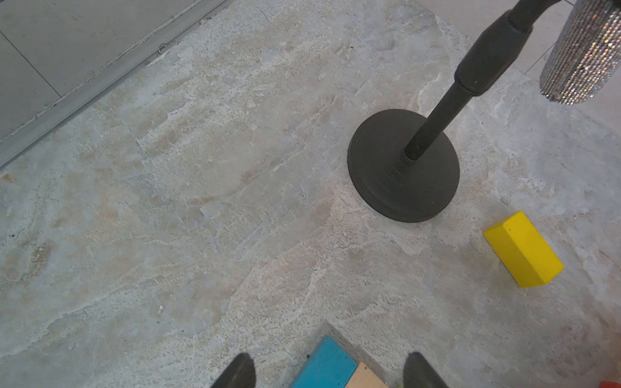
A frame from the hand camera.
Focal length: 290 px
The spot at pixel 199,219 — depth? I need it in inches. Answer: 9.4 inches.
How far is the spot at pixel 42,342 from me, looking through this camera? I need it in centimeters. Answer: 19.8 centimeters.
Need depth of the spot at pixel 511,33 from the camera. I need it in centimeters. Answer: 14.2 centimeters.
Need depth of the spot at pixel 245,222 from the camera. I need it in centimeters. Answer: 24.1 centimeters.
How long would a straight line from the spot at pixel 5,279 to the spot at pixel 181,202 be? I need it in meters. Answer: 0.118 meters.
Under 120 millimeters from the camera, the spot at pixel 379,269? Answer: No.
